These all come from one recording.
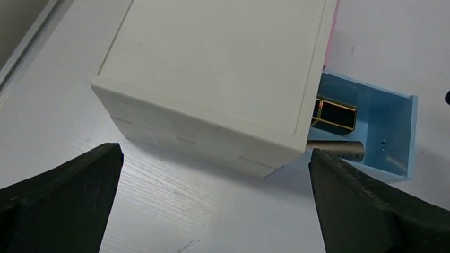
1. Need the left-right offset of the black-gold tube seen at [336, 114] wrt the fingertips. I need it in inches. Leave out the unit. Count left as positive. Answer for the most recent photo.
-4.3
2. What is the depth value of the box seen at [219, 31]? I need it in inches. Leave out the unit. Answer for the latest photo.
11.2
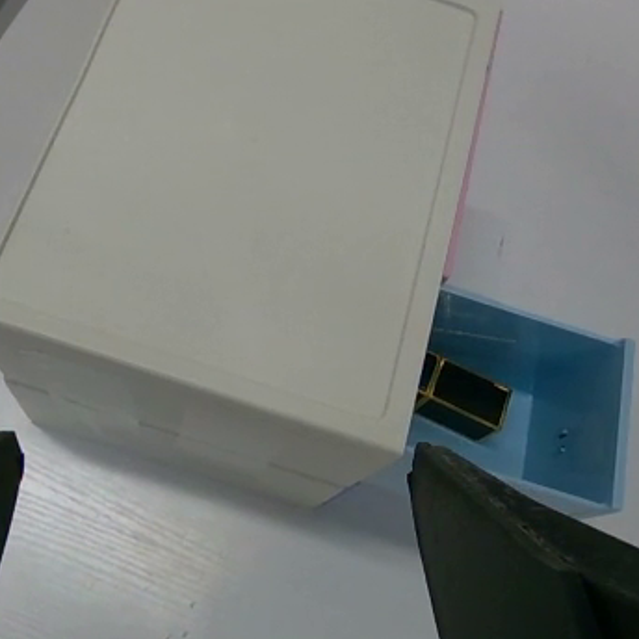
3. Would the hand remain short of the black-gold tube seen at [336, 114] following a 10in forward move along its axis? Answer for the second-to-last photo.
No.
